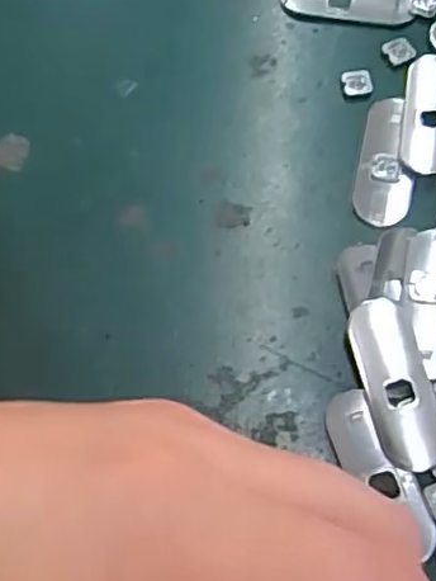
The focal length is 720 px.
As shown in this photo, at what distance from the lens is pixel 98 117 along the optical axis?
0.261m

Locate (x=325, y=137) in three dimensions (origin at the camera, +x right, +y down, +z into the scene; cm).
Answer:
(3.7, -5.4, 25.6)

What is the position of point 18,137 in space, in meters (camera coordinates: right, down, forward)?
(-0.071, -0.054, 0.257)

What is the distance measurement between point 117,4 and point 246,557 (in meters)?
0.241

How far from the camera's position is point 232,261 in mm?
236

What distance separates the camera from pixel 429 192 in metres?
0.245

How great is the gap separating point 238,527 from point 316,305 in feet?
0.436

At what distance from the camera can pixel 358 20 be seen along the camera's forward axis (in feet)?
0.897

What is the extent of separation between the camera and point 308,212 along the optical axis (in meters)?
0.245

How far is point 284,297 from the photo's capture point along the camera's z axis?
23.2 cm

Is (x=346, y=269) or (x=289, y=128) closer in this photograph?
(x=346, y=269)

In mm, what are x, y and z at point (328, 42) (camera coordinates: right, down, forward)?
(41, -92, 271)

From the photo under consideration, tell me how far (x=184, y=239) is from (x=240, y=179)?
0.030m

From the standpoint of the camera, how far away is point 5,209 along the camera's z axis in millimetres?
244

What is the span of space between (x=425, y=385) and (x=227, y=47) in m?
0.144

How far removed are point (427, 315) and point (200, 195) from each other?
0.084 metres

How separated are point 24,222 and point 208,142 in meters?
0.069

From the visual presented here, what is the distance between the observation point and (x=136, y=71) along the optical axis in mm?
270

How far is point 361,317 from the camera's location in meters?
0.223

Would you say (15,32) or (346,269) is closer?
(346,269)
